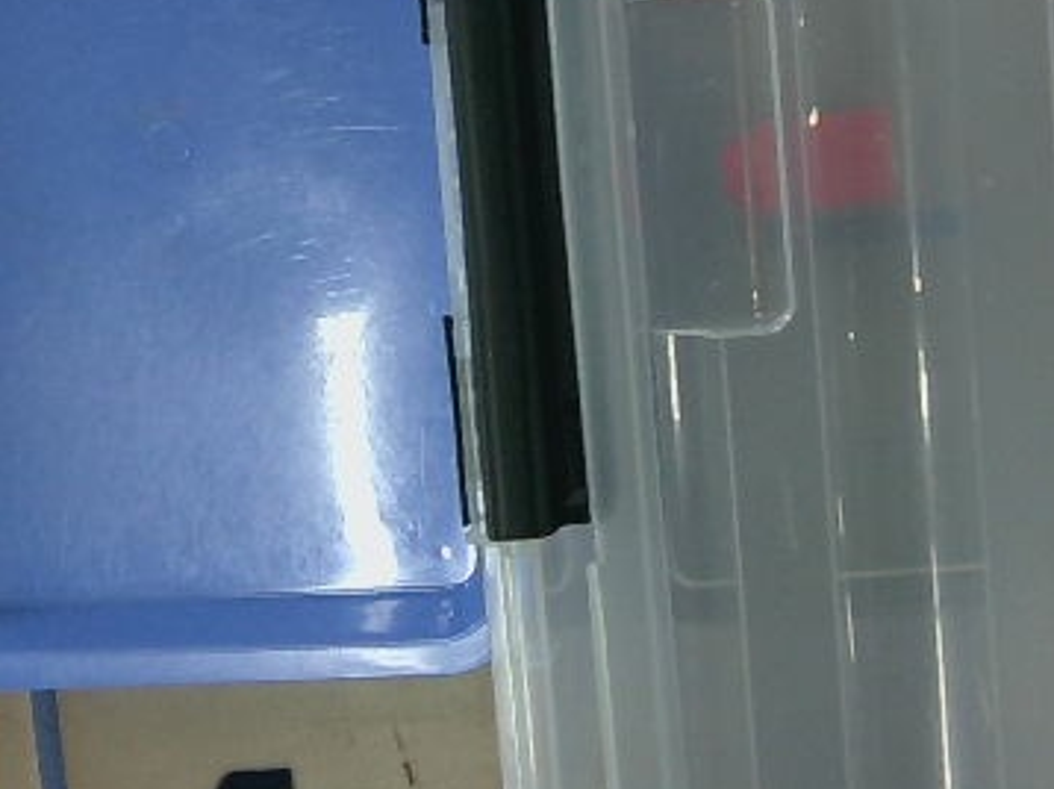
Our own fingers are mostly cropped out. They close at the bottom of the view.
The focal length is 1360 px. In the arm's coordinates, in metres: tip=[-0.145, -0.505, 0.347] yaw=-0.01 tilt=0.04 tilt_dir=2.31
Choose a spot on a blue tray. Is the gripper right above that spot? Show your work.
Blue tray: pixel (101, 80)
Spot straight below the gripper: (676, 374)
Offset right in the image ~ -0.211 m
Offset up in the image ~ 0.110 m
Image right, in the arm's axes = (cos(yaw), sin(yaw)) = (cos(-0.01), sin(-0.01)) = (1.000, -0.010)
Image up, in the arm's axes = (-sin(yaw), cos(yaw)) = (0.010, 1.000)
Move = offset right * image right + offset up * image up = -0.211 * (1.000, -0.010) + 0.110 * (0.010, 1.000) = (-0.210, 0.112) m
Target = tip + move = (-0.145, -0.505) + (-0.210, 0.112) = (-0.355, -0.393) m
Length of the move = sqrt((-0.210)**2 + 0.112**2) = 0.238 m
Lined up (within 0.02 m)? 0.238 >= 0.02, so no
